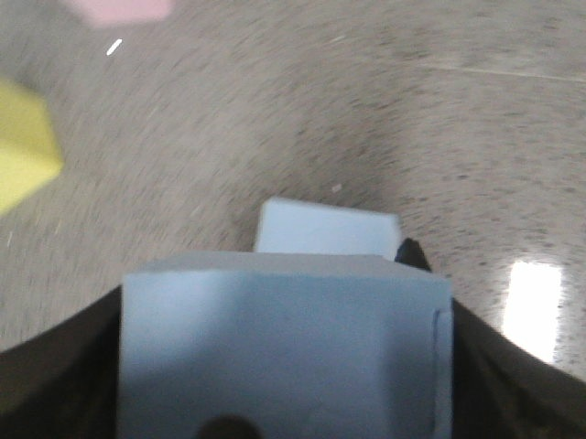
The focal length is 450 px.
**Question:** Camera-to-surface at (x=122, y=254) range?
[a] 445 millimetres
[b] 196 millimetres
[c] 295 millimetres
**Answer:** c

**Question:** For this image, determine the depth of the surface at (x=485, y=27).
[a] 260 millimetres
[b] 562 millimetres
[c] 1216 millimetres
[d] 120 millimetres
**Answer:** a

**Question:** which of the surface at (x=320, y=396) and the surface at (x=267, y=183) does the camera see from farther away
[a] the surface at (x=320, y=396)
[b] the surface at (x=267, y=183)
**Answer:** b

